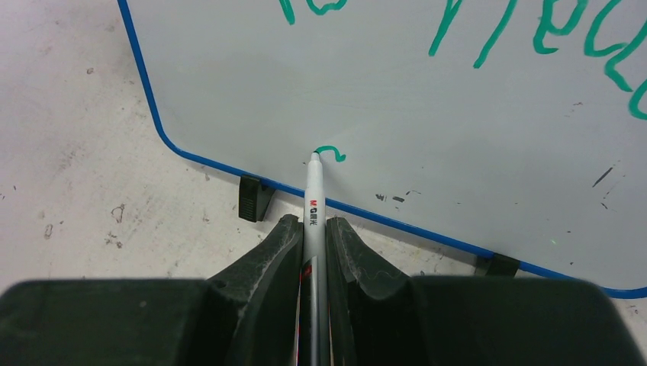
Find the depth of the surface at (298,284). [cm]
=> 11.3 centimeters
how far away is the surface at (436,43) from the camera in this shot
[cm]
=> 13.1 centimeters
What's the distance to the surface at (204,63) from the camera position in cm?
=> 18.1 centimeters
